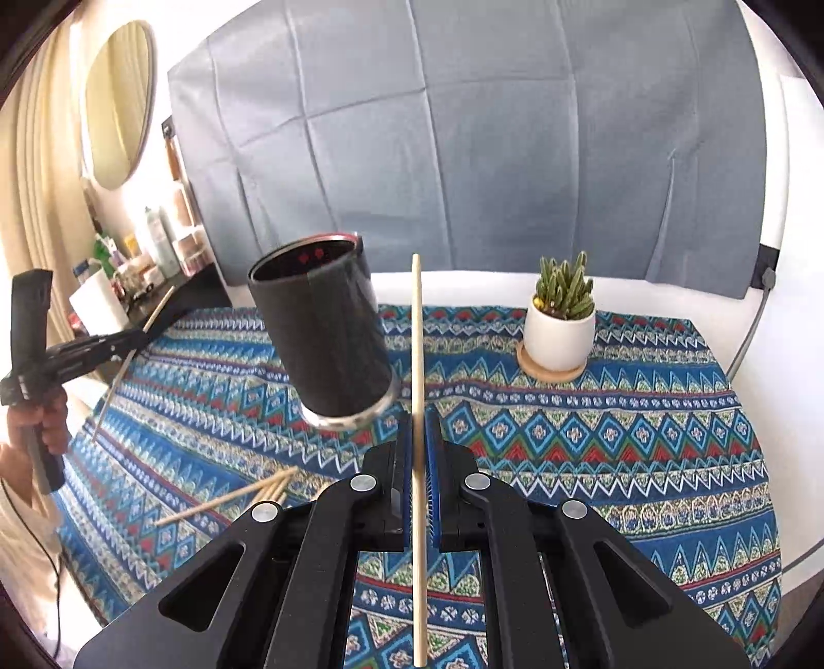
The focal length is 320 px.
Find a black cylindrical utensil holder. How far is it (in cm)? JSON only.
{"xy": [313, 294], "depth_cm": 22.5}
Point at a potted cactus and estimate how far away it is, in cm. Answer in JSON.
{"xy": [559, 328], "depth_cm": 27.5}
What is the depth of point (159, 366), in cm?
45.9
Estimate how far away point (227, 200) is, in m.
0.56
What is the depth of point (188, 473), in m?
0.27
